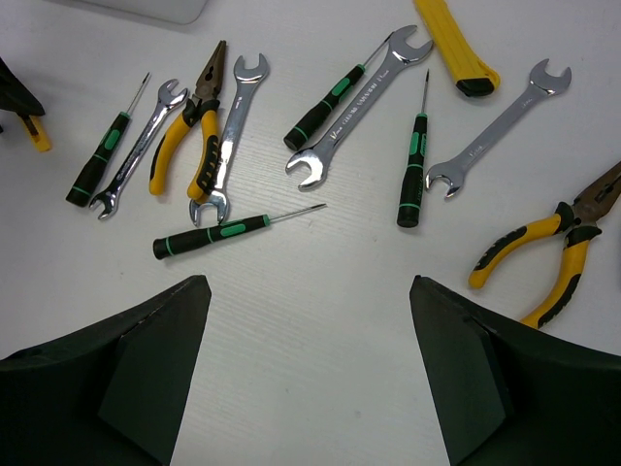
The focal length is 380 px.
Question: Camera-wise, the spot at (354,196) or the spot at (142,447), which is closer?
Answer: spot at (142,447)

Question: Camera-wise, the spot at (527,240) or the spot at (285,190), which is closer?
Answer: spot at (527,240)

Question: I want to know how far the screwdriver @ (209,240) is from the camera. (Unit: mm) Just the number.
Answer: 312

